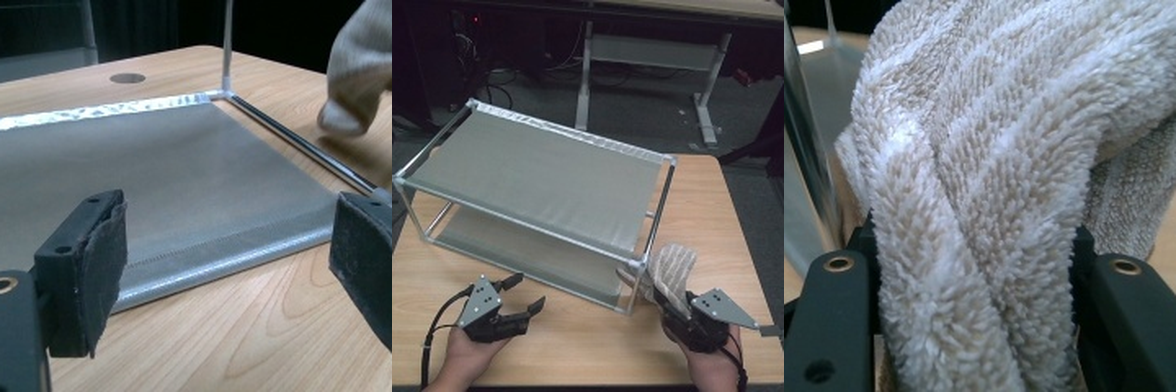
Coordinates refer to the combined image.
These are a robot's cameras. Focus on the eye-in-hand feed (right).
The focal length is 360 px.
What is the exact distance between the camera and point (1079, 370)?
78 mm

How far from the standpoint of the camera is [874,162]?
3.21 inches

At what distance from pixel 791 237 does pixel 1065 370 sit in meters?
0.221

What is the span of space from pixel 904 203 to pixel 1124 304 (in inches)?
1.84

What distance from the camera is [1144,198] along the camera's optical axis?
10.7cm

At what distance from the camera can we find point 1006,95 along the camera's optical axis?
84 millimetres

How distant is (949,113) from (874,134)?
0.019 metres

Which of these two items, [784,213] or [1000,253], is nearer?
[1000,253]

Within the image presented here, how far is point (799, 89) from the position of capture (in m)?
0.095

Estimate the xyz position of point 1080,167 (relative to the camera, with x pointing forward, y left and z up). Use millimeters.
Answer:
(79, -21, 6)

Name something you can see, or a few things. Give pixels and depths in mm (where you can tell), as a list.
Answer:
- clear post (794, 123)
- towel (1011, 164): 79 mm

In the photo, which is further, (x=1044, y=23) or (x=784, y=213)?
(x=784, y=213)

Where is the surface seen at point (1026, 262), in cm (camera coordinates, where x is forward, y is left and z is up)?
(7.7, -0.9, -1.4)

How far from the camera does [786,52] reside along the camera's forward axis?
91 mm

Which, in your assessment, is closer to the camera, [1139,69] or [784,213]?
[1139,69]

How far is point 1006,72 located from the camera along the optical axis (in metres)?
0.086

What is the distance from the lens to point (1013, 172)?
0.259ft
